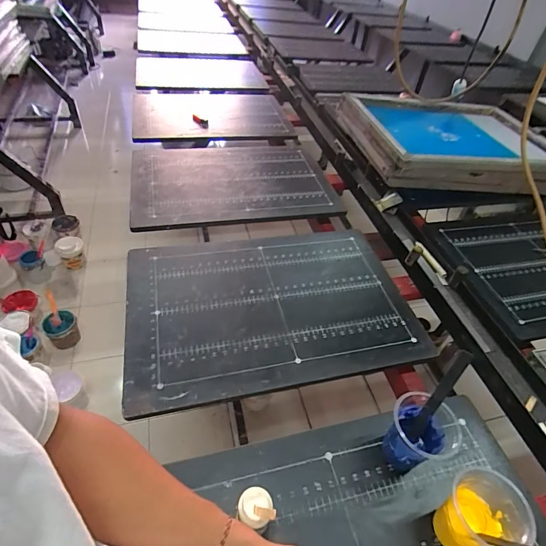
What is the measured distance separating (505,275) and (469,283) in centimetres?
11.9

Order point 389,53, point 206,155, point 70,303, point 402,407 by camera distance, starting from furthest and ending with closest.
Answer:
point 389,53 > point 70,303 > point 206,155 > point 402,407

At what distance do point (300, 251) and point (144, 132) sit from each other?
1000 mm

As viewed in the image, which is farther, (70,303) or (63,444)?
(70,303)

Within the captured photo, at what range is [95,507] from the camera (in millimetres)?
340

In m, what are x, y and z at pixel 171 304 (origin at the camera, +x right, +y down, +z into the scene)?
(-0.209, 0.063, 0.734)

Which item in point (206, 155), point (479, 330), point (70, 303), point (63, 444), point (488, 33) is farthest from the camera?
point (488, 33)

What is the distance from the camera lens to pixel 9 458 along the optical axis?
0.250 m

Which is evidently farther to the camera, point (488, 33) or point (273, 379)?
point (488, 33)

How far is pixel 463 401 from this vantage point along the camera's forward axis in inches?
25.65

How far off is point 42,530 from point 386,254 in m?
0.947

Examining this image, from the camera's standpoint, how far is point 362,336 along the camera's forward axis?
728 mm

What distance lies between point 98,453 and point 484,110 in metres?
1.467

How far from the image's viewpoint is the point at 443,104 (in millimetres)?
1212

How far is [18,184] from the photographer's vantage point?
199.8cm

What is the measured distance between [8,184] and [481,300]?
2.402 meters

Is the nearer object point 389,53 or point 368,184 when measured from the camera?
point 368,184

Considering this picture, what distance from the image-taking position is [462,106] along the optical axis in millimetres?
1220

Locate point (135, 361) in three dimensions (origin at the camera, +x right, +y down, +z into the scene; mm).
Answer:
(-247, 158, 645)

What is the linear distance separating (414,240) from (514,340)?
31.2 cm

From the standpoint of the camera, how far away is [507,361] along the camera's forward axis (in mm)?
708

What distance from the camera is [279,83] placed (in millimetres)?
1617

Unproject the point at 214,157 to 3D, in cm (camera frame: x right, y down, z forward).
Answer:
(-19.0, -37.8, 114.8)
